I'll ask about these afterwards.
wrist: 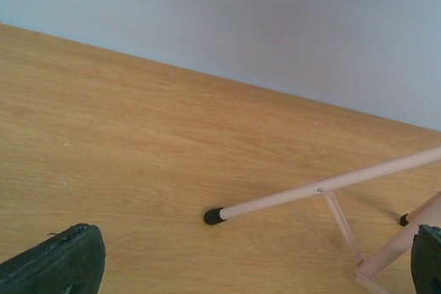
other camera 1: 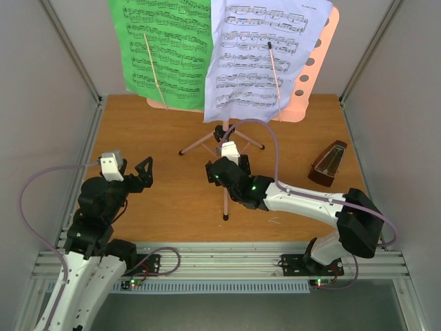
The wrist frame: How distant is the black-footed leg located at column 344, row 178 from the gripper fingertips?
10.1 inches
